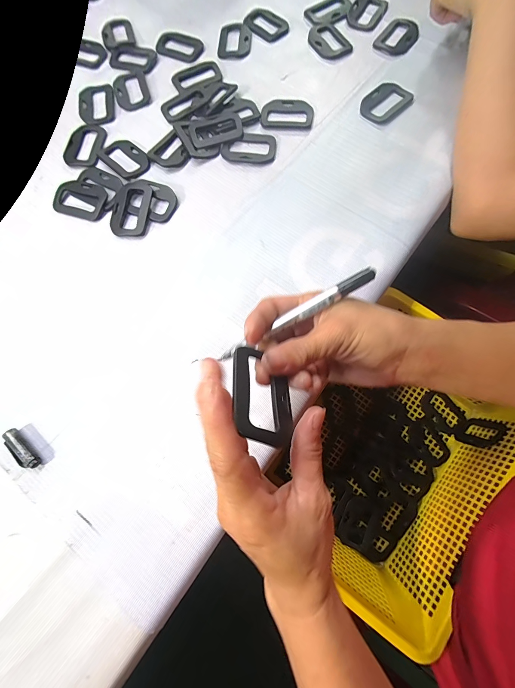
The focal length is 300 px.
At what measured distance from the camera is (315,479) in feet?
0.56

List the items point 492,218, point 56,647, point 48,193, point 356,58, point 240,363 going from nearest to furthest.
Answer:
point 240,363 → point 56,647 → point 492,218 → point 48,193 → point 356,58

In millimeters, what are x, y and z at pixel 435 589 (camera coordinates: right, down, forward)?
(183, 252, 304)

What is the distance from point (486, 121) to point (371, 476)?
414mm

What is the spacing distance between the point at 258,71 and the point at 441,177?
265mm

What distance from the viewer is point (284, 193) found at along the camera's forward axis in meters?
0.32

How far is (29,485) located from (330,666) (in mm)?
257

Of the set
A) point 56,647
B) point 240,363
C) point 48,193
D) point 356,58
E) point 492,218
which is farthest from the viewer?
point 356,58

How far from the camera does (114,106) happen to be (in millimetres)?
365

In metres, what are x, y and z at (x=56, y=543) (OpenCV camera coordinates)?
(-0.160, 0.159, 0.236)

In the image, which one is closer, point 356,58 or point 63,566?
point 63,566

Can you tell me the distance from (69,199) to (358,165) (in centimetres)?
32.3

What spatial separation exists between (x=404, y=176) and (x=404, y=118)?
82 millimetres

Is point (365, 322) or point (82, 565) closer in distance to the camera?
point (365, 322)

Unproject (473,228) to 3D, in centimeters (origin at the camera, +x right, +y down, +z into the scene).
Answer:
(22.7, -12.1, 31.0)

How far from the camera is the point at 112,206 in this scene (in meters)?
0.32

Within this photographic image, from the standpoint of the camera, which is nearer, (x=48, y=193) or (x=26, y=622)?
(x=26, y=622)

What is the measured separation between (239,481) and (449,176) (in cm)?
37.0

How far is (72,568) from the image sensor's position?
23.0cm

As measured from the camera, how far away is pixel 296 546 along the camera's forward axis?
157mm

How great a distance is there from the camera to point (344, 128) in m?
0.34

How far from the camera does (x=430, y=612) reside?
0.972ft

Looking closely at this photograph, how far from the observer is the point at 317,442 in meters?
0.17
